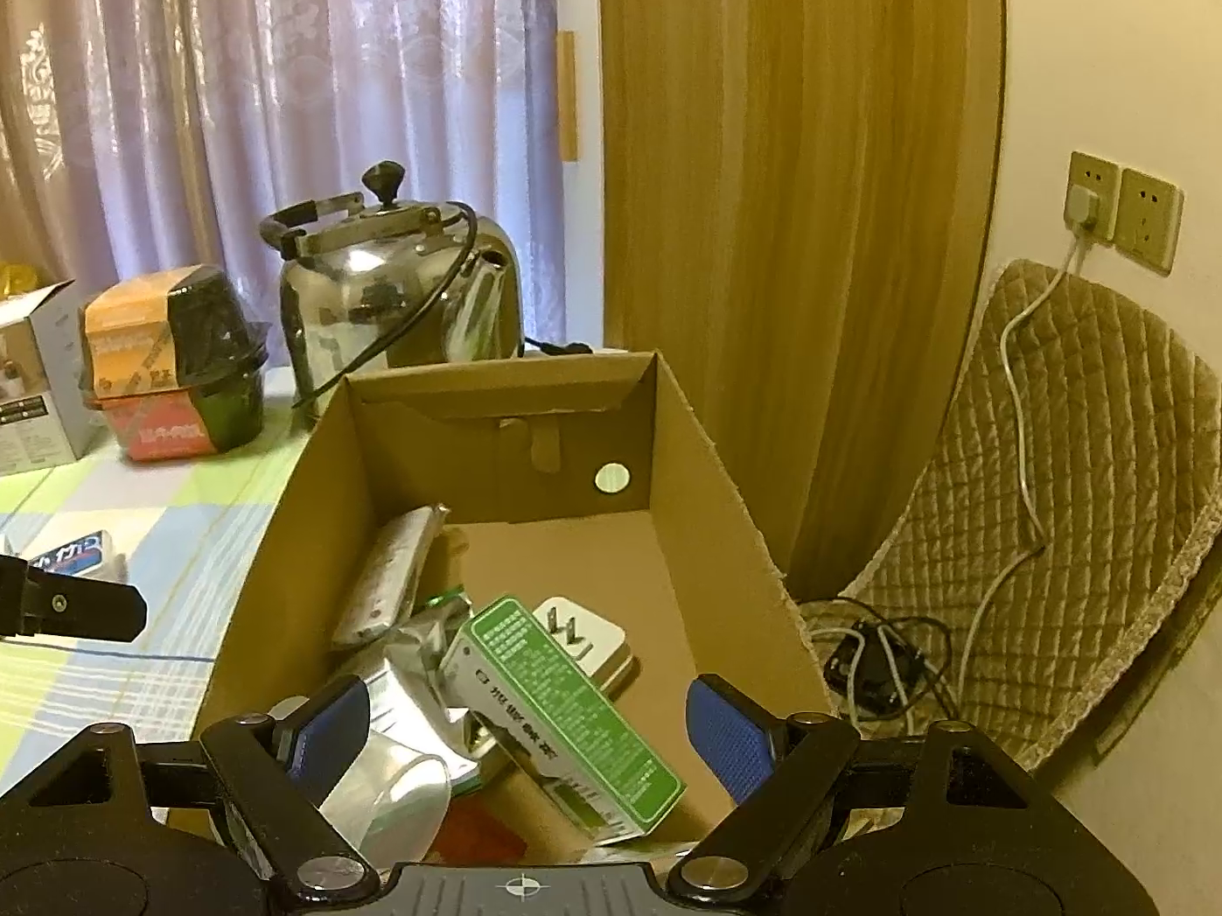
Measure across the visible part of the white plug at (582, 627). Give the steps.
Physical span ~ 6.3 cm
Edges: (553, 597), (629, 677)
Span in pixels = sqrt((629 - 553)**2 + (677 - 597)**2) = 110 px
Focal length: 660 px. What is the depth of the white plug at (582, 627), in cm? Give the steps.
Depth = focal length * physical span / span in pixels = 660 * 6.3 / 110 = 37.8 cm
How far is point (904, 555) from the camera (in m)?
0.759
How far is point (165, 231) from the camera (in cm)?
132.9
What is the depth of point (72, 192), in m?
1.268
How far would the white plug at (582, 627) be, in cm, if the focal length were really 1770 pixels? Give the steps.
Depth = focal length * physical span / span in pixels = 1770 * 6.3 / 110 = 101.4 cm
